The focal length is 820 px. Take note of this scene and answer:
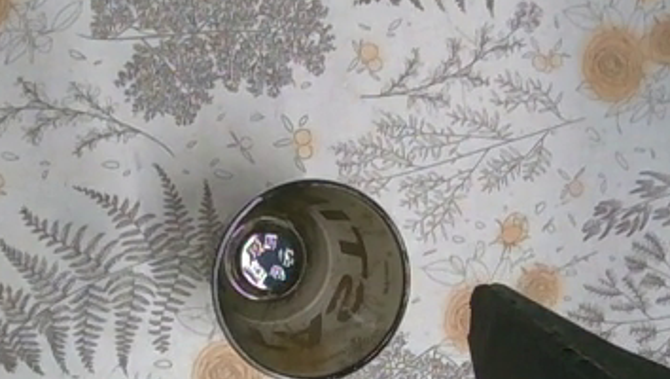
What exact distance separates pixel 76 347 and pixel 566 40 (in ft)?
1.08

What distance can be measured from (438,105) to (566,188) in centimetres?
9.5

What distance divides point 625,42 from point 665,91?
0.04 meters

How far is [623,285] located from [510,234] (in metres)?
0.08

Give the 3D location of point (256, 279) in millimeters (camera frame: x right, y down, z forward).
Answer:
(-43, 48, 438)

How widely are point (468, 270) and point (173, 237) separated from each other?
171mm

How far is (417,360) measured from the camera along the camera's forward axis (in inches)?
18.58

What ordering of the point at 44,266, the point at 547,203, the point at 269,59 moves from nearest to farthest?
the point at 44,266 → the point at 269,59 → the point at 547,203

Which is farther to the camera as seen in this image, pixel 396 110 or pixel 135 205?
pixel 396 110

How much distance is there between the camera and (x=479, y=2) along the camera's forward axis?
1.570 feet

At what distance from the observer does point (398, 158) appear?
1.528 ft

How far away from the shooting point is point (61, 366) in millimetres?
412

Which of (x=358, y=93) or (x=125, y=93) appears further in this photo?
(x=358, y=93)

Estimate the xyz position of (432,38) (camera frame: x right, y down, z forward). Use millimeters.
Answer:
(54, -85, 470)

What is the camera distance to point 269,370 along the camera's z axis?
0.35 metres

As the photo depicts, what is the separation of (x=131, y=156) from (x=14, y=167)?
60mm

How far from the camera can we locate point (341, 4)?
0.45 m

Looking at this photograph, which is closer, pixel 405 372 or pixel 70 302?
pixel 70 302

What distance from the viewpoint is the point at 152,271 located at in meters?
0.42

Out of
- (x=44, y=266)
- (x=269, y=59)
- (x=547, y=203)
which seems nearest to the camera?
(x=44, y=266)

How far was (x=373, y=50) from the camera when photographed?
46.0 cm

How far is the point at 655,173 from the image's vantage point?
51.6 centimetres

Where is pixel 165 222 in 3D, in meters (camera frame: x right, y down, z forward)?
(-0.091, 0.018, 0.427)
